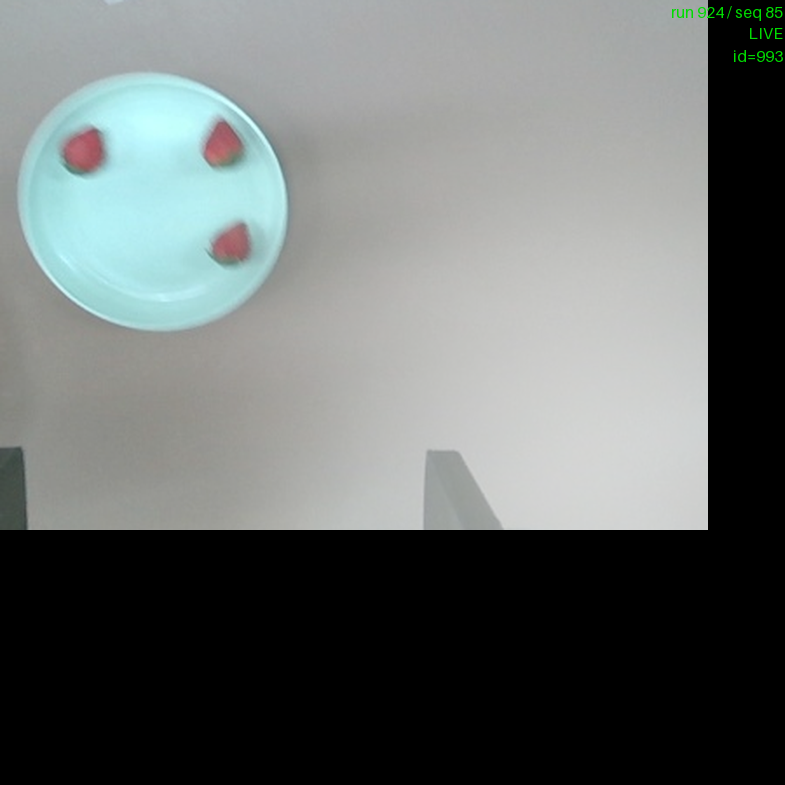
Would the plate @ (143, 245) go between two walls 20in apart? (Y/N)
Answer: Y
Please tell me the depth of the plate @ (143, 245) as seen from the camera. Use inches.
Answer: Approx. 21.1in
